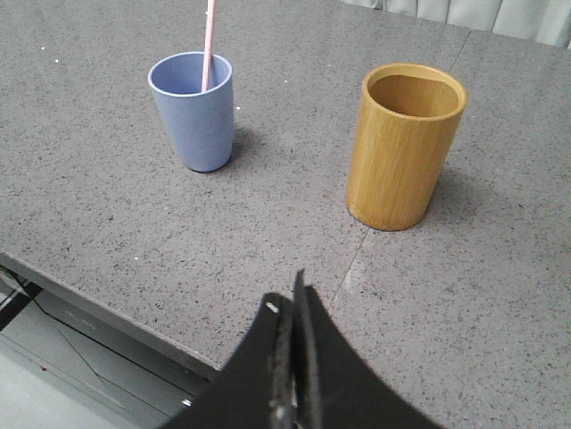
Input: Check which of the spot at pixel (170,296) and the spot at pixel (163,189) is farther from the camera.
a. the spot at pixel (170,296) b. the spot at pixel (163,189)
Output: b. the spot at pixel (163,189)
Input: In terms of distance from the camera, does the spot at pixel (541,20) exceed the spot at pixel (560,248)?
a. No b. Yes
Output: b. Yes
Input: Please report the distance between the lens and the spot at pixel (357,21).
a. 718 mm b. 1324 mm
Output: a. 718 mm
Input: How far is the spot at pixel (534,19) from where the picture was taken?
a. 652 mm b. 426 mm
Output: a. 652 mm
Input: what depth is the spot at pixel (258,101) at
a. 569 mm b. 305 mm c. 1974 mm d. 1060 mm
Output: a. 569 mm
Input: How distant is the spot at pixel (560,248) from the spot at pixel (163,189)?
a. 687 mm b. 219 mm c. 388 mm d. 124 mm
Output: c. 388 mm
